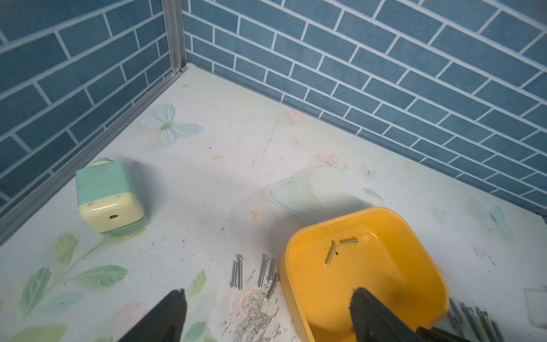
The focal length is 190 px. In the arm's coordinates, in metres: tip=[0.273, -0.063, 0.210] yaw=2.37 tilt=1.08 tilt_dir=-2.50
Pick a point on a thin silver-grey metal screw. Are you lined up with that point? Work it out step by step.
Thin silver-grey metal screw: at (265, 257)
Spot straight below the gripper: (225, 309)
Offset right in the image ≈ 0.055 m
Offset up in the image ≈ 0.068 m
Image right, in the arm's axes = (cos(yaw), sin(yaw)) = (cos(2.37), sin(2.37)) = (-0.717, 0.697)
Image up, in the arm's axes = (-sin(yaw), cos(yaw)) = (-0.697, -0.717)
Move = offset right * image right + offset up * image up = 0.055 * (-0.717, 0.697) + 0.068 * (-0.697, -0.717) = (-0.087, -0.010) m
Target = tip + move = (0.273, -0.063) + (-0.087, -0.010) = (0.186, -0.073) m
Length of the move = sqrt((-0.087)^2 + (-0.010)^2) = 0.088 m
Lined up (within 0.02 m)? 0.088 >= 0.02, so no
